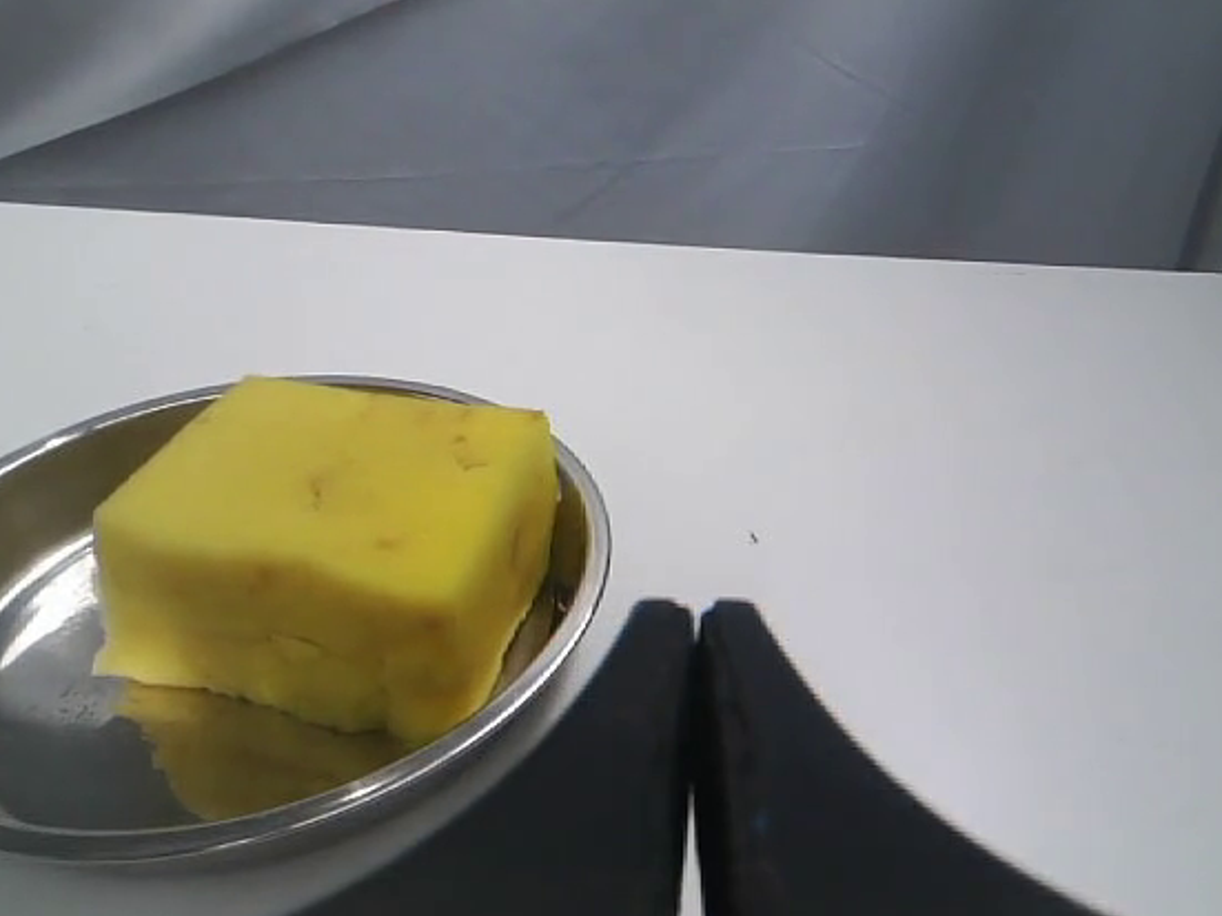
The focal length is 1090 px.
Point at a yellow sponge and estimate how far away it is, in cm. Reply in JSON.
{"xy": [324, 557], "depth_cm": 32.4}
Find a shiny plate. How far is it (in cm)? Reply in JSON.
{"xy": [94, 768], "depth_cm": 33.7}
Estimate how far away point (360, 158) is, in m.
1.20
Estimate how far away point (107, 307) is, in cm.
59.0
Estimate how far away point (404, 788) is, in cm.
30.3
